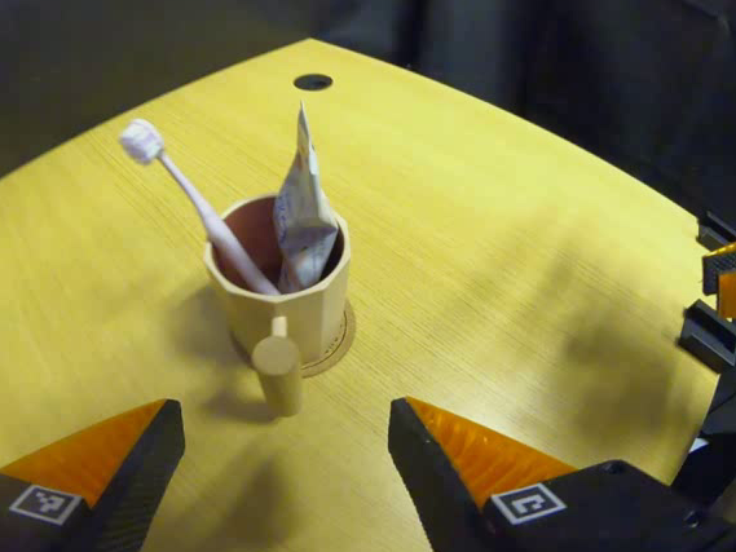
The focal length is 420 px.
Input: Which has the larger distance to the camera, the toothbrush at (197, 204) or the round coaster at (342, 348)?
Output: Of the pair the toothbrush at (197, 204) and the round coaster at (342, 348), the one farther out is the round coaster.
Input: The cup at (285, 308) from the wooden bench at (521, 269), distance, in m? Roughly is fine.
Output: The 3D distance between the cup at (285, 308) and the wooden bench at (521, 269) comes to 0.23 m.
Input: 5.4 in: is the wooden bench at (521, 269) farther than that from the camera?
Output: yes
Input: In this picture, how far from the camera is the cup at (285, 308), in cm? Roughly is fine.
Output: The cup at (285, 308) sits 19 cm from the camera.
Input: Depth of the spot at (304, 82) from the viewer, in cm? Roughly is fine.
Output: The distance from the camera to the spot at (304, 82) is 50 cm.
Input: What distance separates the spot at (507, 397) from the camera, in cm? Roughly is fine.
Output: The distance between the lens and the spot at (507, 397) is 27 cm.
